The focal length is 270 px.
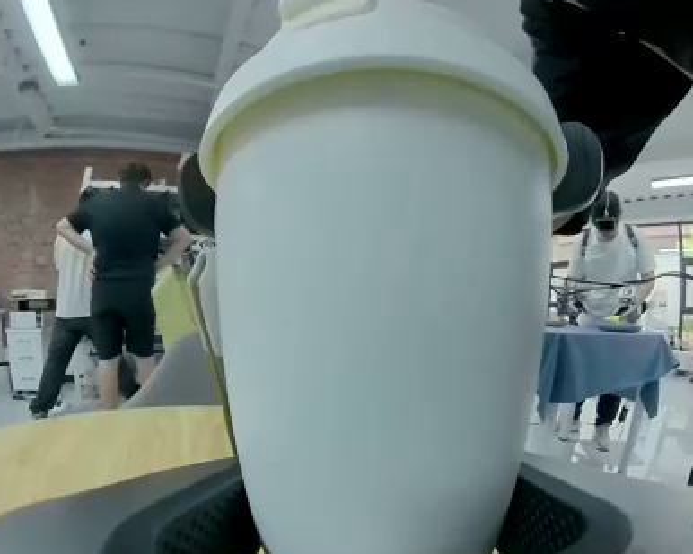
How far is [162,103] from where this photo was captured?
95.20 inches

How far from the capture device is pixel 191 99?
2.435 m

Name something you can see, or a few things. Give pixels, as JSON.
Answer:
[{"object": "white bottle", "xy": [381, 305]}]

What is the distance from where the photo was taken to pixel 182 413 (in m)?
0.266

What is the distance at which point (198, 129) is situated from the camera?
291.7 cm

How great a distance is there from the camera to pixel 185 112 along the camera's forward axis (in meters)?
2.607
